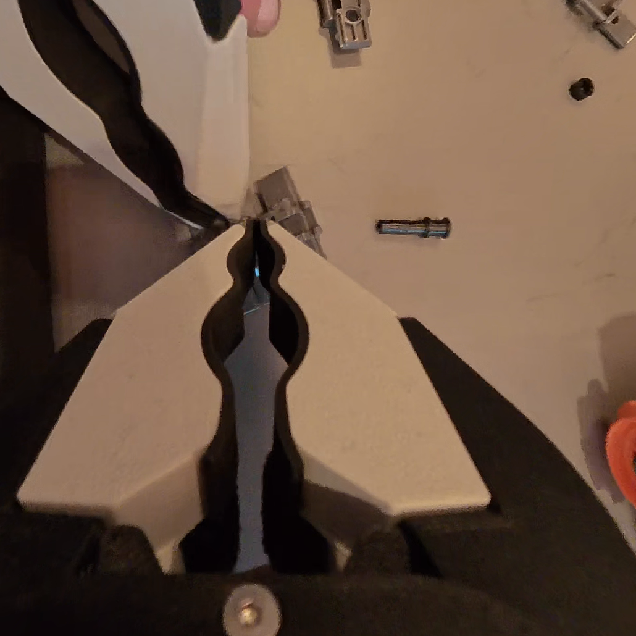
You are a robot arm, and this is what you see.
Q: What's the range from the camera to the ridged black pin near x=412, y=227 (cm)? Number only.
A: 17.1
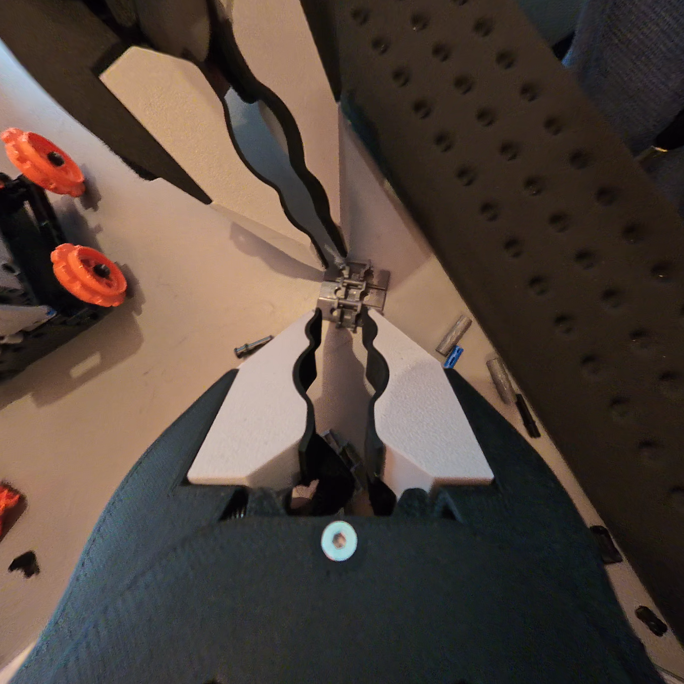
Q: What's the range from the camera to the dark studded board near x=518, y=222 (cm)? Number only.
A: 14.1
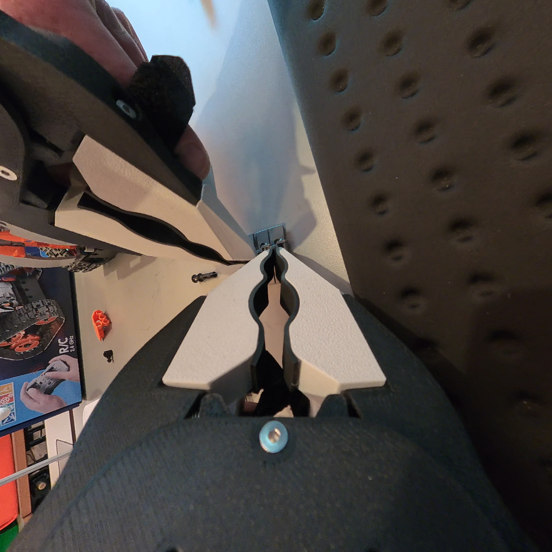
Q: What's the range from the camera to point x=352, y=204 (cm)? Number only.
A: 11.3
